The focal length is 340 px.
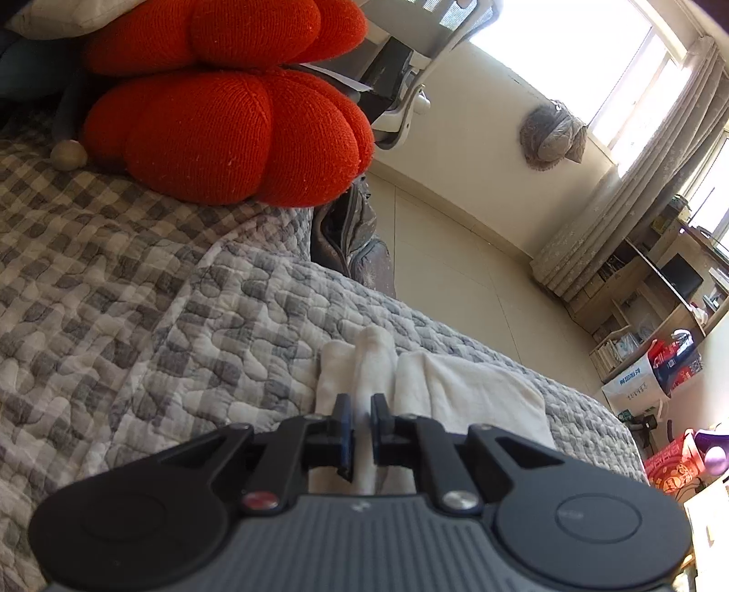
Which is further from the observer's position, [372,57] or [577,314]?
[577,314]

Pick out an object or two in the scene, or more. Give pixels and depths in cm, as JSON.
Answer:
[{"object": "orange cushion", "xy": [227, 131], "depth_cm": 22.5}]

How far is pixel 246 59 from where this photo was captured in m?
0.238

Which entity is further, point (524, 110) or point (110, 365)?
point (524, 110)

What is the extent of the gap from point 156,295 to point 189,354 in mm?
55

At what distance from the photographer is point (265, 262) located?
243 mm

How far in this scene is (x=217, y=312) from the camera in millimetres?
196

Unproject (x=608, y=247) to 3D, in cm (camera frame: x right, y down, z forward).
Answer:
(167.1, -48.7, 179.0)

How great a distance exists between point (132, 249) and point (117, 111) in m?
0.159

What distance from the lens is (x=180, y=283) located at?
0.201m

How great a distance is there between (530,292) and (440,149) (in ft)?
3.437

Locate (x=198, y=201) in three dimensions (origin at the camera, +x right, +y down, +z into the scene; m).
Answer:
(-0.144, -0.106, 0.267)

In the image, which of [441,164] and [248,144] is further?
[441,164]

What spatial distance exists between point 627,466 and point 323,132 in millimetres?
548

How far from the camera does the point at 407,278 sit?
4.150ft

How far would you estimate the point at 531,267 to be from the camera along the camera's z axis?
2212mm

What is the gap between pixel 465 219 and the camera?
6.896 ft

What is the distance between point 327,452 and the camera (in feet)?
0.308
